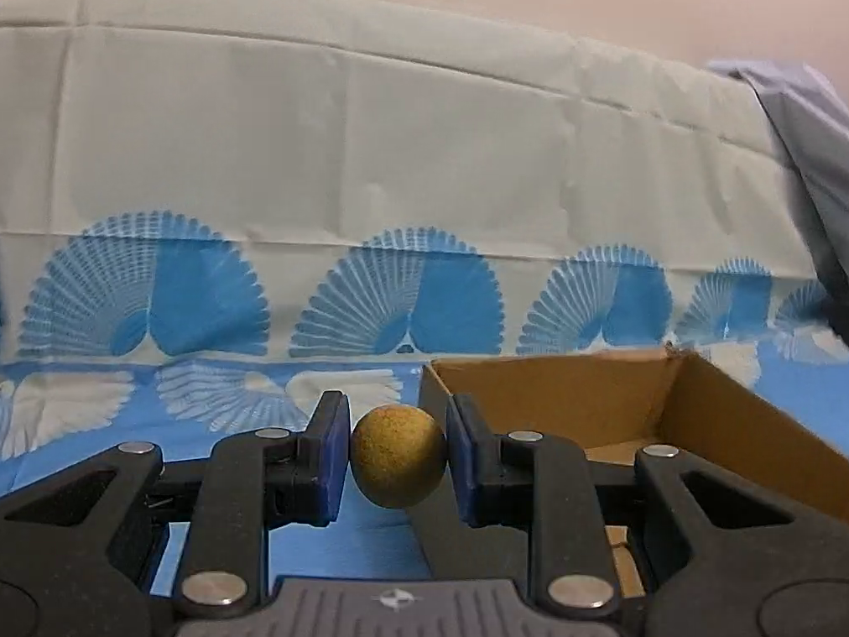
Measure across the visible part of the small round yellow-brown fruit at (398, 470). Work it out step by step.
Real span ≈ 2.4 cm
Endpoints: (398, 404), (398, 508)
Span in pixels = 508 - 404 = 104 px
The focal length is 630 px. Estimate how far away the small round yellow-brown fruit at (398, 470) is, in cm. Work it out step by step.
Depth = focal length × real span / span in pixels = 630 × 2.4 / 104 = 14.5 cm
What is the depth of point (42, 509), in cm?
7.3
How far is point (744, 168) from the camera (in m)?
0.956
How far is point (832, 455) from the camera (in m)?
0.397
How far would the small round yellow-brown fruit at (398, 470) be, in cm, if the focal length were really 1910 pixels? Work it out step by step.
Depth = focal length × real span / span in pixels = 1910 × 2.4 / 104 = 44.1 cm
